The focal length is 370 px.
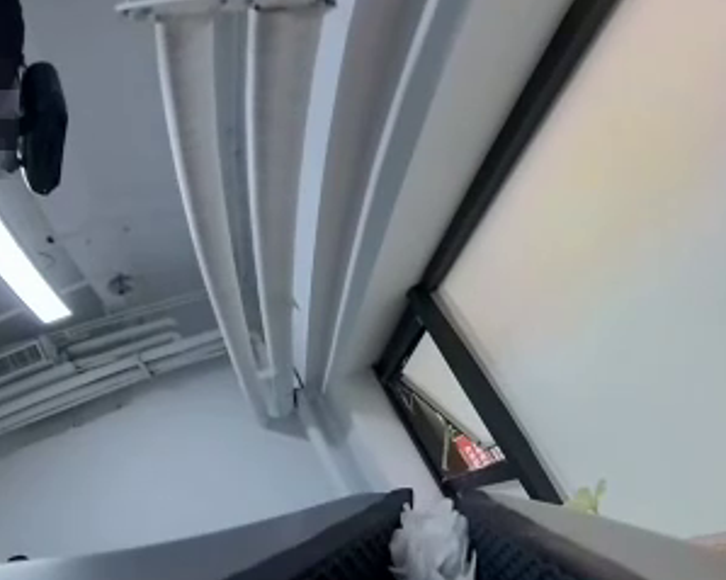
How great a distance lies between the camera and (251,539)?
7.5 centimetres

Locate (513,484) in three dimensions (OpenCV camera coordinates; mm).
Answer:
(647, 877, 1421)

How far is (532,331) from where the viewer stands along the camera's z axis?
43.96 inches

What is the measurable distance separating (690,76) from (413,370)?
1839mm

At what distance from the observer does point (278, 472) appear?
2.702 meters

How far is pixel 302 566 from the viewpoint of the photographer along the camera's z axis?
64 mm

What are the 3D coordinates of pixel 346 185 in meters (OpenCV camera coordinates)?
(-0.060, -0.336, 1.182)

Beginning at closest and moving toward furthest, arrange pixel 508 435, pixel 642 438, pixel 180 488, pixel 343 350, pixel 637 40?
1. pixel 637 40
2. pixel 642 438
3. pixel 508 435
4. pixel 343 350
5. pixel 180 488

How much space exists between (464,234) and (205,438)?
2.619 m

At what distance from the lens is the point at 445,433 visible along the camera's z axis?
205.3 cm

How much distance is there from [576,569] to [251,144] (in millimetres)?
1025

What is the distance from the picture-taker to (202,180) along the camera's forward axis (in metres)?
0.927

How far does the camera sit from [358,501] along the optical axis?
9.7cm

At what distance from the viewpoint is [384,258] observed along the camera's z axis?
4.056 ft

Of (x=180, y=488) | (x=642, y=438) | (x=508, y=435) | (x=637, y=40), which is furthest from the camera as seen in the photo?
(x=180, y=488)

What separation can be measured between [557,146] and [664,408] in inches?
30.06

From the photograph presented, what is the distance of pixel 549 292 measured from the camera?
1007 millimetres

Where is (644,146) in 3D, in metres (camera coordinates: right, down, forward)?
(0.601, -0.329, 0.631)

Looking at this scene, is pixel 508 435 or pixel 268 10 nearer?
pixel 268 10

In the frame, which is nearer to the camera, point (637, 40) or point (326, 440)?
point (637, 40)

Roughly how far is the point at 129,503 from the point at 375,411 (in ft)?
6.865

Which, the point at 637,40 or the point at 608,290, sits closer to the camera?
the point at 637,40

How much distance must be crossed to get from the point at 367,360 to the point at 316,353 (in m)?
0.311
